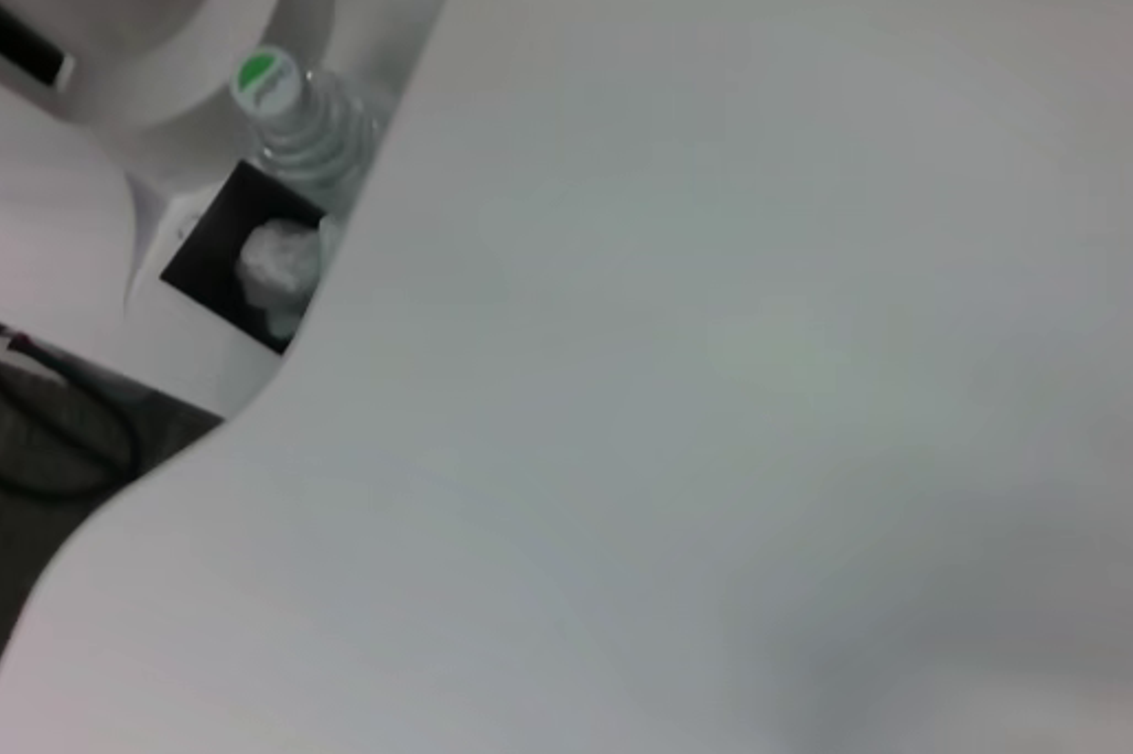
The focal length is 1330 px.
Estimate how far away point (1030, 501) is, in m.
0.240
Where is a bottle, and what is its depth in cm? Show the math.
Location: (316, 128)
Opposite edges: (271, 172), (336, 75)
Apparent span = √((336 − 271)² + (172 − 75)²) = 117 px
Physical span ≈ 5.6 cm
Distance from the camera = focal length × physical span / apparent span = 1330 × 5.6 / 117 = 63.7 cm
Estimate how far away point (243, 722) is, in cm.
23.7
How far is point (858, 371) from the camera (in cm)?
24.2
